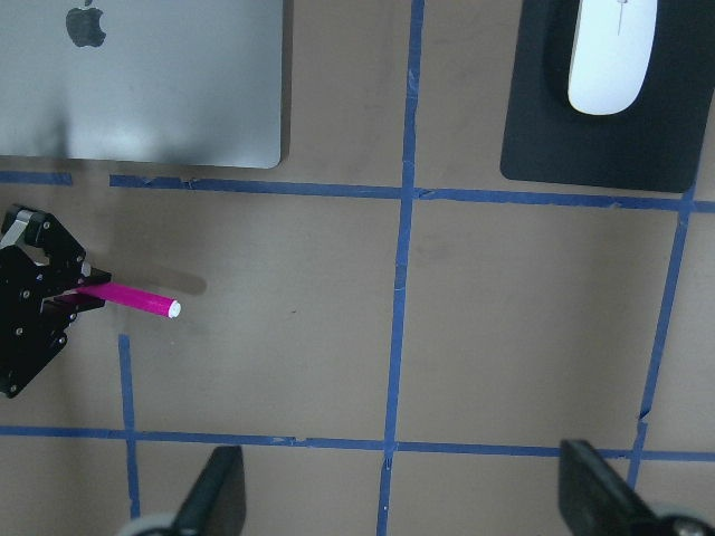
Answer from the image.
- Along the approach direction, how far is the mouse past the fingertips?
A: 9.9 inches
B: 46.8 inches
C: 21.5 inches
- A
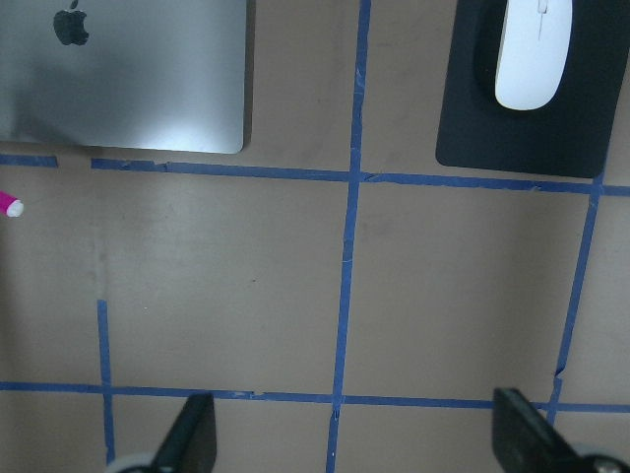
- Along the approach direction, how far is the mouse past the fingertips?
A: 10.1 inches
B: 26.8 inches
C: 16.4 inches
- A
